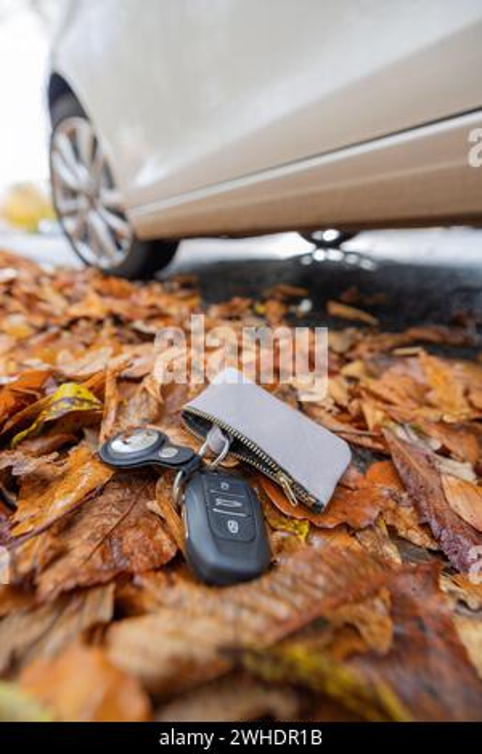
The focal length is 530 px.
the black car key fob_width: 4 centimeters
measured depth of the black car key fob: 26 centimeters
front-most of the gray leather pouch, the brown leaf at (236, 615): the brown leaf
